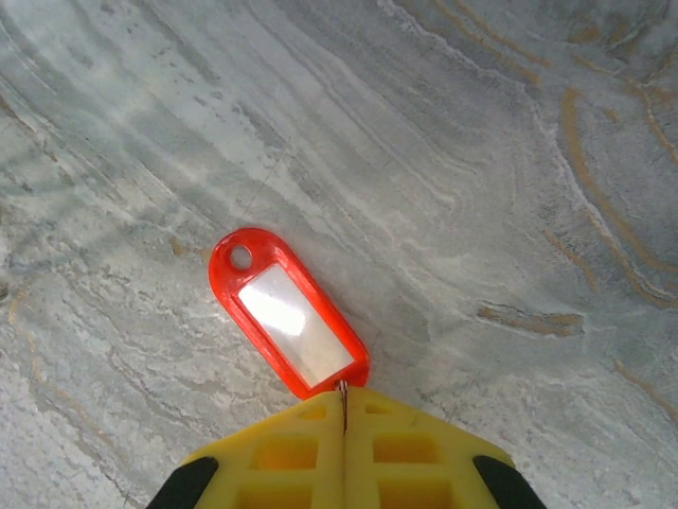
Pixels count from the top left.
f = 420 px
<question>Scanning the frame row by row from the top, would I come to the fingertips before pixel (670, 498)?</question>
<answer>yes</answer>
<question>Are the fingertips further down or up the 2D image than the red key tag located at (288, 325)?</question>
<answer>down</answer>
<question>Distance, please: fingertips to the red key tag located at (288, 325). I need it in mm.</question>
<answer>24mm</answer>
